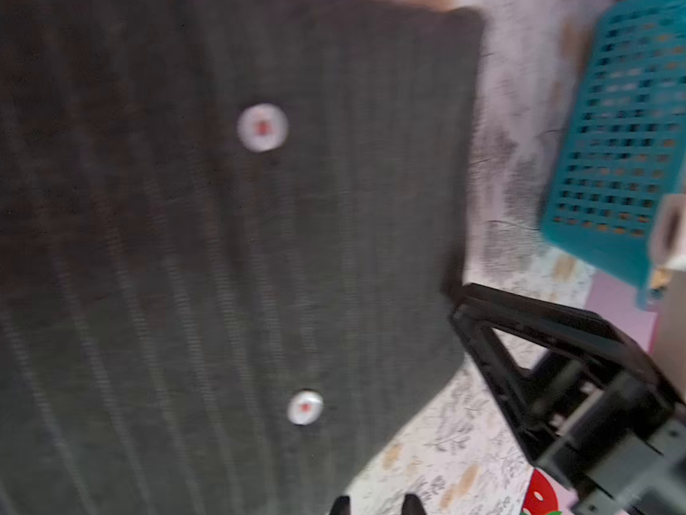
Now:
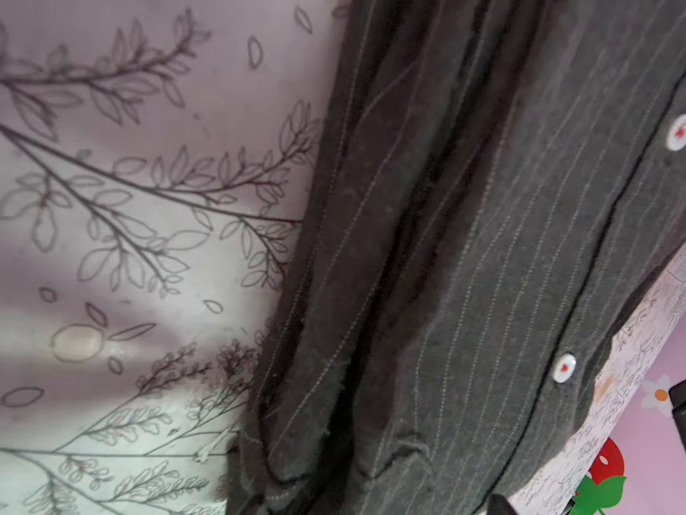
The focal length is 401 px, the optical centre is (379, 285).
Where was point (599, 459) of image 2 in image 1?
[533, 496]
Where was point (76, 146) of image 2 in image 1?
out of view
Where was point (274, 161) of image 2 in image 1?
out of view
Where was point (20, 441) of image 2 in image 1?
out of view
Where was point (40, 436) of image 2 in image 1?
out of view
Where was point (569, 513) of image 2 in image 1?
out of view
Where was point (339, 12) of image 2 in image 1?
out of view
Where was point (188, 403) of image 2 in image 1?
out of view
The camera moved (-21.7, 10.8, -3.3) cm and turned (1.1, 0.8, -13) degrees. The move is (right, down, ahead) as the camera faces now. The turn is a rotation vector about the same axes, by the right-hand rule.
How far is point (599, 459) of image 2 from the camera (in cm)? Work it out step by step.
Match in image 1: (533, 496)
Lens distortion: small, but non-square pixels can throw off triangulation
Estimated depth ≈ 70.3 cm
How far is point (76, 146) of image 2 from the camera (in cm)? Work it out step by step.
Match in image 1: out of view, so can't triangulate
Estimated depth ≈ 6.8 cm
